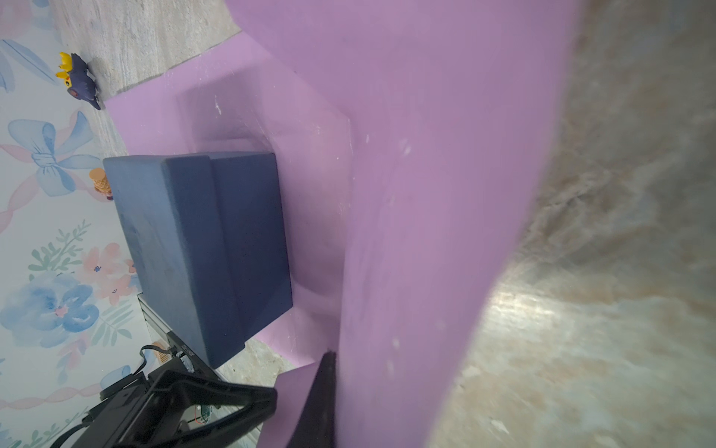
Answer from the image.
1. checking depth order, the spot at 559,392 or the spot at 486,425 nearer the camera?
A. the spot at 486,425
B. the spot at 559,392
B.
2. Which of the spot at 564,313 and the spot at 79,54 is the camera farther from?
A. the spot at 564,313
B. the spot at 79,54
B.
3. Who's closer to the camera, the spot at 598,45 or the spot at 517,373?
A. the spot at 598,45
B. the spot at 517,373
A.
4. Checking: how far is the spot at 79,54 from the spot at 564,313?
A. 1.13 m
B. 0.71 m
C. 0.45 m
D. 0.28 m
B.
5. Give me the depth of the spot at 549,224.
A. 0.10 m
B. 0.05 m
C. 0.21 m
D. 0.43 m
A.
